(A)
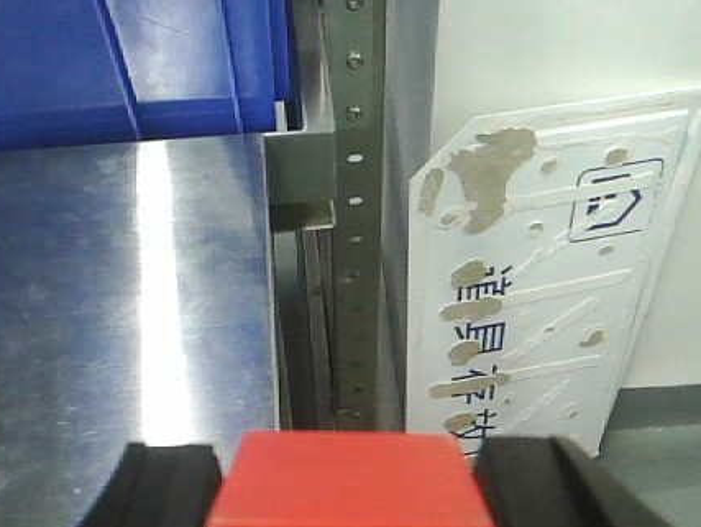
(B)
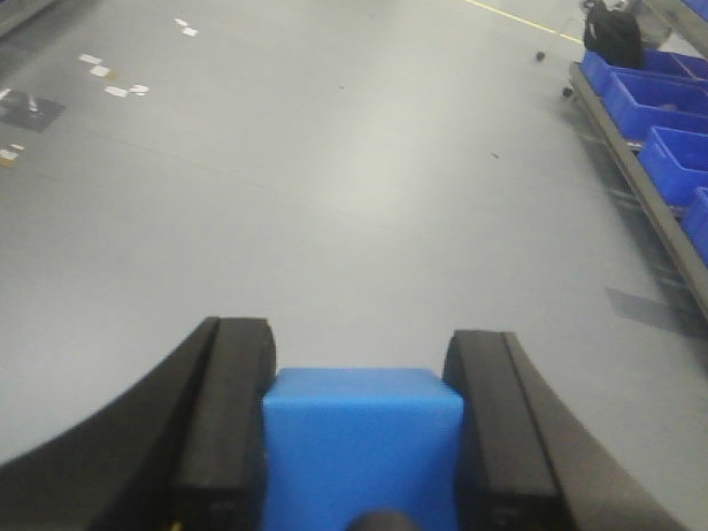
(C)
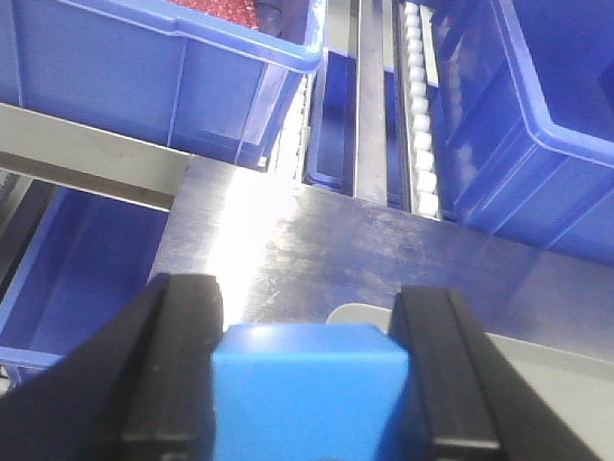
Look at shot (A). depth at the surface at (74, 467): 35 cm
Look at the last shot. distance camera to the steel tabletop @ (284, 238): 48 cm
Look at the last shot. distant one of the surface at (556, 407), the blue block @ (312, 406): the surface at (556, 407)
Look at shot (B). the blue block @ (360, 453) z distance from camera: 10 cm
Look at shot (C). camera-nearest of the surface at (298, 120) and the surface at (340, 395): the surface at (340, 395)
